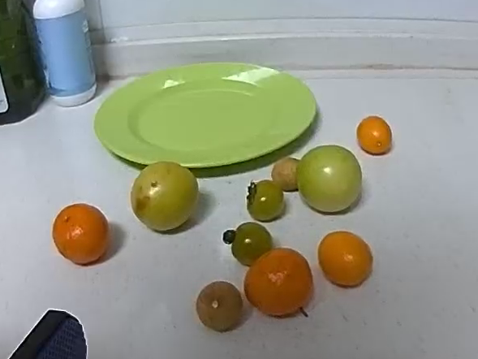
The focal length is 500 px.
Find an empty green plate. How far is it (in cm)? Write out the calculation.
Pixel: (207, 114)
Endpoints: (96, 137), (314, 96)
Size in pixels = sqrt((314 - 96)**2 + (137 - 96)**2) = 222 px
Real size ~ 21.7 cm
Depth = focal length * real size / size in pixels = 500 * 21.7 / 222 = 48.9 cm
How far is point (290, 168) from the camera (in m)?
0.39
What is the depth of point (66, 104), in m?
0.54
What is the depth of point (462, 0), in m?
0.59
